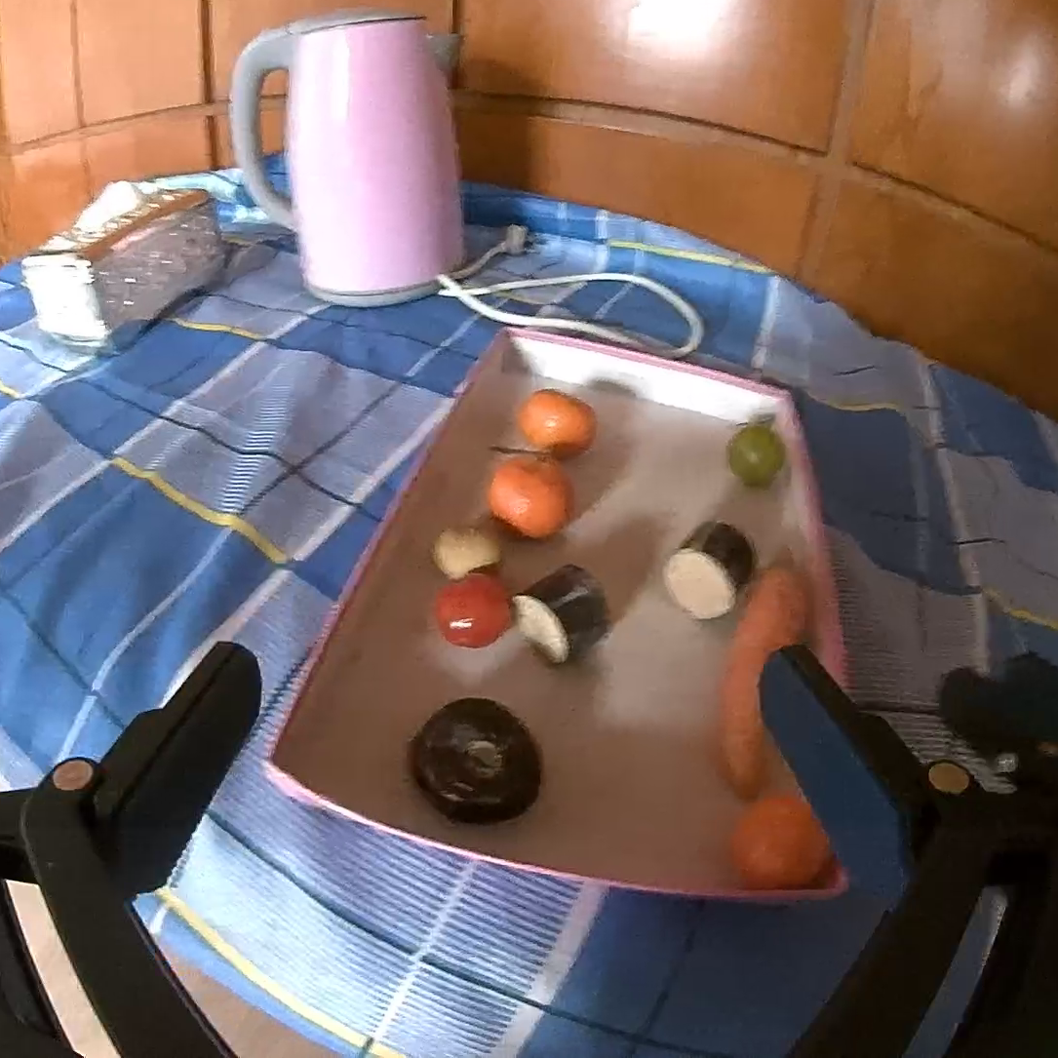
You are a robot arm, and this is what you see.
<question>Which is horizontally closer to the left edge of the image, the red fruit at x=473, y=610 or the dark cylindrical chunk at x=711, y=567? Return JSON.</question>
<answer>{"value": "the red fruit"}</answer>
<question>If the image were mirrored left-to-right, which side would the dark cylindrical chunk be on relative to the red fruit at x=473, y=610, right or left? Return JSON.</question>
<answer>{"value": "left"}</answer>
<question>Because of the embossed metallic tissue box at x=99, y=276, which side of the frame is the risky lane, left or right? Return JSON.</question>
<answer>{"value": "left"}</answer>
